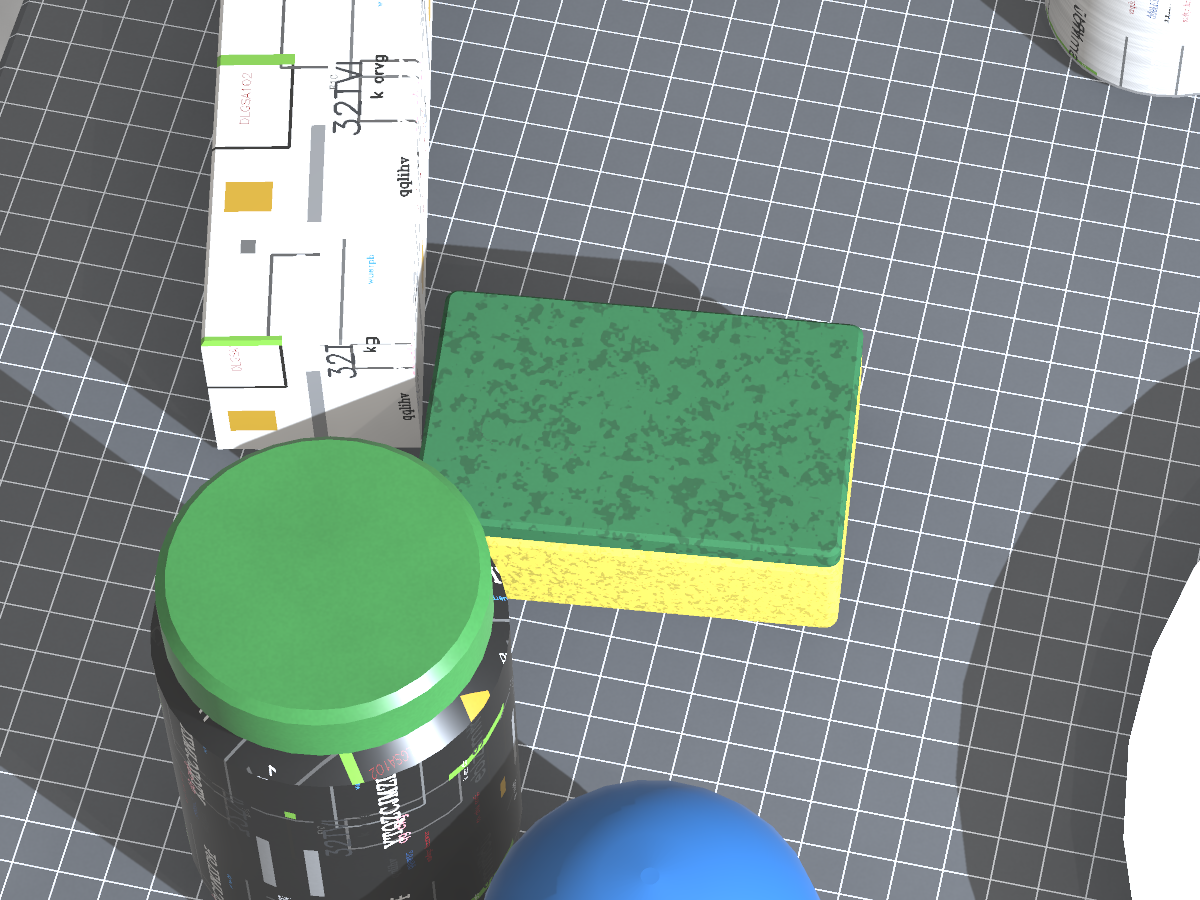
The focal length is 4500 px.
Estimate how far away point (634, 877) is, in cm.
81.3
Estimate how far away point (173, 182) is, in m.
0.98
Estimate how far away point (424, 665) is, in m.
0.80
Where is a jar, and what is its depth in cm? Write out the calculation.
Location: (337, 679)
Endpoints: (157, 684), (511, 660)
Apparent span = √((511 − 157)² + (684 − 660)²) = 355 px
Actual span ≈ 6.5 cm
Depth = focal length × actual span ÷ apparent span = 4500 × 6.5 ÷ 355 = 82.4 cm
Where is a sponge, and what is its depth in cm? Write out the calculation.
Location: (651, 453)
Endpoints: (423, 437), (851, 477)
Apparent span = √((851 − 423)² + (477 − 437)²) = 430 px
Actual span ≈ 8.7 cm
Depth = focal length × actual span ÷ apparent span = 4500 × 8.7 ÷ 430 = 91.0 cm
